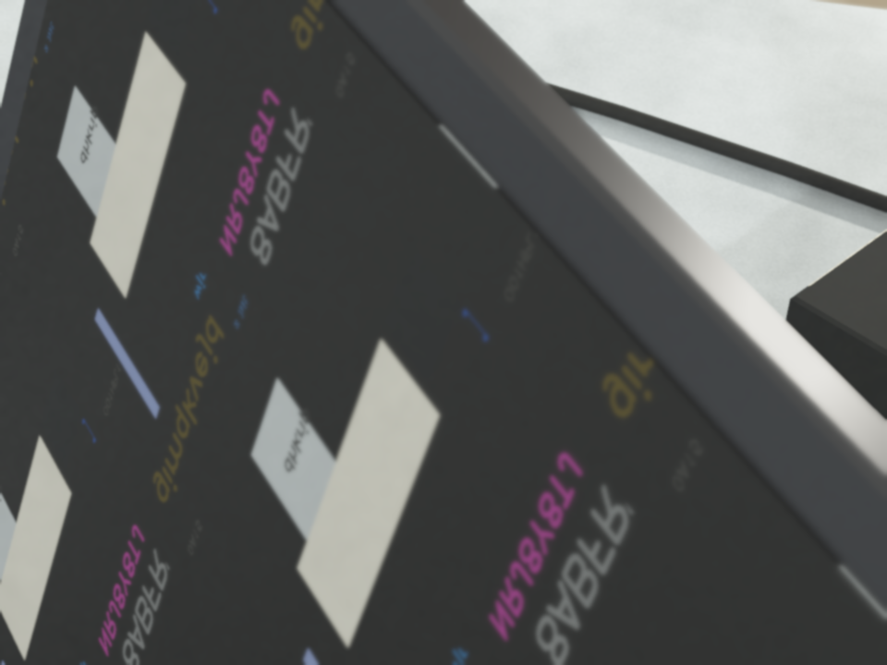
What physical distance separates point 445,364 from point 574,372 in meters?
0.023

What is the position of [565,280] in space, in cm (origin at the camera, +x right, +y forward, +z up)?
(1.2, 19.8, 0.5)

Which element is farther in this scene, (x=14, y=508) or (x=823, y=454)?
(x=14, y=508)

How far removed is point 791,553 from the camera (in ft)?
0.566

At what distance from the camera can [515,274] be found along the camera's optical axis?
0.205 meters

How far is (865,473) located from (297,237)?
0.313 ft

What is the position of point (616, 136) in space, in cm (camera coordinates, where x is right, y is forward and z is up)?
(5.1, 57.7, 5.8)

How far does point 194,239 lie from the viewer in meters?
0.264

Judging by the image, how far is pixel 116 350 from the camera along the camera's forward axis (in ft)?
0.937

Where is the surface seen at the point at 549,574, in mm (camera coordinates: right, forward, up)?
(11, 202, -25)

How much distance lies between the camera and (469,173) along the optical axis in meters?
0.211

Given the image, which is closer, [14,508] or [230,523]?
[230,523]

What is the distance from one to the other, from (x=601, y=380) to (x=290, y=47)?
0.233 ft

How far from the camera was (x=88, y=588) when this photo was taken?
0.975 feet

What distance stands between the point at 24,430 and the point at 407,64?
0.123 metres

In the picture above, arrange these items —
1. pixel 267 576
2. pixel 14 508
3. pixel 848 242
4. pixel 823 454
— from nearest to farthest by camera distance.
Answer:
pixel 823 454
pixel 267 576
pixel 14 508
pixel 848 242

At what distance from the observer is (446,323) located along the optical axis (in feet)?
0.706

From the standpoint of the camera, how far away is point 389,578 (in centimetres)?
22.7

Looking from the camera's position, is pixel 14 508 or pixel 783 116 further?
pixel 783 116

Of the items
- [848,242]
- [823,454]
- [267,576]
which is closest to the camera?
[823,454]

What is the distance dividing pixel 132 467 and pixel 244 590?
0.036 meters

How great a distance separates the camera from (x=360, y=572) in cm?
23.2

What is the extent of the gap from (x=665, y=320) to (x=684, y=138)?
39.4cm
